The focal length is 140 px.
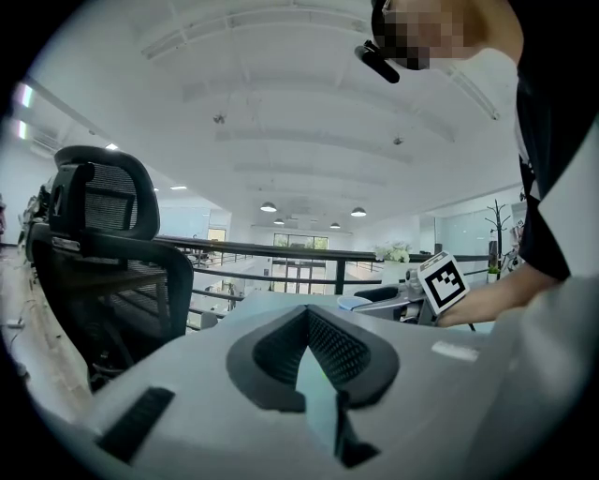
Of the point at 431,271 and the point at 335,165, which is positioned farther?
the point at 335,165

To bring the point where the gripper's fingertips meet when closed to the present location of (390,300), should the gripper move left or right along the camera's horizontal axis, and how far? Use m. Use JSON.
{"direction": "right", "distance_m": 0.138}

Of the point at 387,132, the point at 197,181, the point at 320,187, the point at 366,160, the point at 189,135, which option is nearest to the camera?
the point at 189,135

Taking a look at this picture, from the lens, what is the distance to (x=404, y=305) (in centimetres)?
18.1

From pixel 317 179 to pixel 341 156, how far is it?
1.458 meters

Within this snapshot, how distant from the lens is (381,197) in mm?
5457

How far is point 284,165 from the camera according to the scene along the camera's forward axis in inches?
170.93

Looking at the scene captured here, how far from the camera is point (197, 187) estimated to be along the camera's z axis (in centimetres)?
301.4

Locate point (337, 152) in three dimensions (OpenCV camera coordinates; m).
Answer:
(0.935, -2.373, 3.542)

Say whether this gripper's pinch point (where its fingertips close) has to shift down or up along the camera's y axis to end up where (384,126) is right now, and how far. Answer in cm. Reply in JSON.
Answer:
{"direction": "up", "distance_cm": 249.5}

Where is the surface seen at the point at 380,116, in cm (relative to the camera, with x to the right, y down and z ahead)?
(156.7, -247.4, 215.7)

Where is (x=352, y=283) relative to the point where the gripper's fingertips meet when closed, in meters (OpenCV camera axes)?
(0.380, 0.314, 0.958)

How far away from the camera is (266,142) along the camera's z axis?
10.836 feet

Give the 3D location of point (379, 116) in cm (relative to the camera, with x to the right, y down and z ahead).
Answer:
(155.0, -247.8, 216.6)

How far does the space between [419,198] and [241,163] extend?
5.913 meters

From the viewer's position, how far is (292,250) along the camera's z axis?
0.987 meters

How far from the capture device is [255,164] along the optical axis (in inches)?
168.69

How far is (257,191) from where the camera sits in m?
5.828

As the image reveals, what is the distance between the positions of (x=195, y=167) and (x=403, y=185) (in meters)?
6.361

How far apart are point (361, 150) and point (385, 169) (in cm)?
117.6

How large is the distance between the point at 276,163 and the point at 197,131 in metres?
2.471

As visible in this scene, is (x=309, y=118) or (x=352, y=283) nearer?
(x=352, y=283)

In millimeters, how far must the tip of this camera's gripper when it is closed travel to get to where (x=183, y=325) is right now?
352

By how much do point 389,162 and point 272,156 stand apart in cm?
352.1

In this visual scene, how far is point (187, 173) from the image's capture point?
8.365ft

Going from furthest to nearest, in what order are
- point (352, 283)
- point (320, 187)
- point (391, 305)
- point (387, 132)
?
point (320, 187) > point (387, 132) > point (352, 283) > point (391, 305)

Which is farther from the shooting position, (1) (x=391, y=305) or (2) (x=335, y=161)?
(2) (x=335, y=161)
